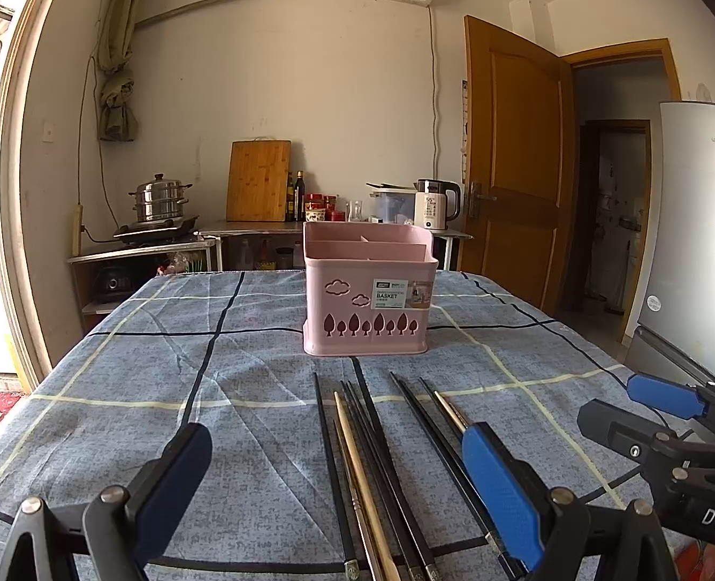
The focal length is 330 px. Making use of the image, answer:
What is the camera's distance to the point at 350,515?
0.167 m

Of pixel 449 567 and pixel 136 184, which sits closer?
pixel 449 567

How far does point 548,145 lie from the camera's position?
1522 mm

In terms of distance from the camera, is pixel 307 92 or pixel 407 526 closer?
pixel 407 526

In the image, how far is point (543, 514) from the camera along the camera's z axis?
55mm

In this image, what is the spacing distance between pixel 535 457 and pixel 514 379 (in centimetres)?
12.1

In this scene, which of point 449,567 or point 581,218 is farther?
point 581,218

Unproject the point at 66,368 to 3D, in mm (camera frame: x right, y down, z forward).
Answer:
(-353, 81, 275)

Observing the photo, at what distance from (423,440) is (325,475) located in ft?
0.279

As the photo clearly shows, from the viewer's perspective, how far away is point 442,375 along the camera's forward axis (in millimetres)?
338

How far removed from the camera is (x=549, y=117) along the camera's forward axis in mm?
1469

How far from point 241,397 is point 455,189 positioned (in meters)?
1.370

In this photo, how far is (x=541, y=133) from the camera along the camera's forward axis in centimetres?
149.1

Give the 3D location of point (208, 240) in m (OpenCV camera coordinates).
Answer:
(-0.588, -0.215, 1.219)

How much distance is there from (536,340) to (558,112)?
1.813 meters

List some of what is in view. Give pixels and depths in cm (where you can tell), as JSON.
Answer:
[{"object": "table", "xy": [126, 394], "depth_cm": 25.4}, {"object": "pink divided utensil basket", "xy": [367, 297], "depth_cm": 35.9}, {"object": "wooden door", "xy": [517, 169], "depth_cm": 152.6}, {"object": "kettle", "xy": [436, 204], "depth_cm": 139.5}, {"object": "cutting board", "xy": [258, 180], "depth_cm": 158.1}, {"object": "fridge", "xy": [709, 244]}]

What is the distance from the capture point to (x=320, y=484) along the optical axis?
190 millimetres

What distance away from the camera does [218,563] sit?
12.0cm
